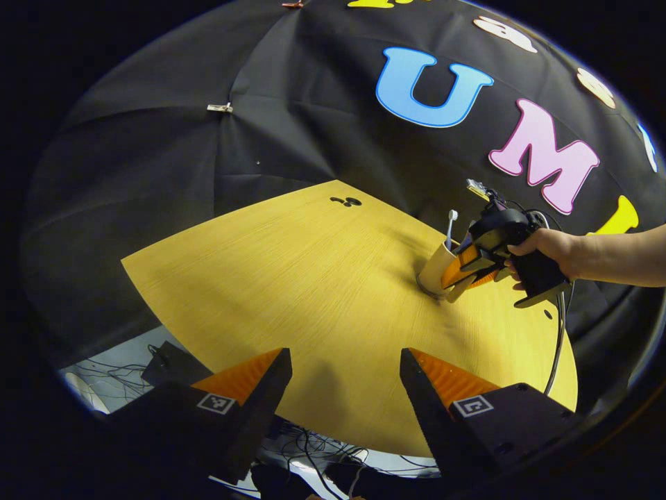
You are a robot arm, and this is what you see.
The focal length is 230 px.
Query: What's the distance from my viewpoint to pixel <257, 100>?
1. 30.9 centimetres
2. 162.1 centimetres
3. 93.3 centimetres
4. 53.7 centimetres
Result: 4.
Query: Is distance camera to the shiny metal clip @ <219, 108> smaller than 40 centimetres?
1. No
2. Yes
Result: 1.
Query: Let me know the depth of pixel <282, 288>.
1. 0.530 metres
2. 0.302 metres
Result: 2.
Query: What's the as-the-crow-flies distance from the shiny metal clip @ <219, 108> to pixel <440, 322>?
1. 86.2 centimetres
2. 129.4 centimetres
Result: 1.
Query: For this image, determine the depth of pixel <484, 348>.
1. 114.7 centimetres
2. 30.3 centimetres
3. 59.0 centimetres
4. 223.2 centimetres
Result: 2.
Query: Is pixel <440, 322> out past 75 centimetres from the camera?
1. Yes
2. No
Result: 2.
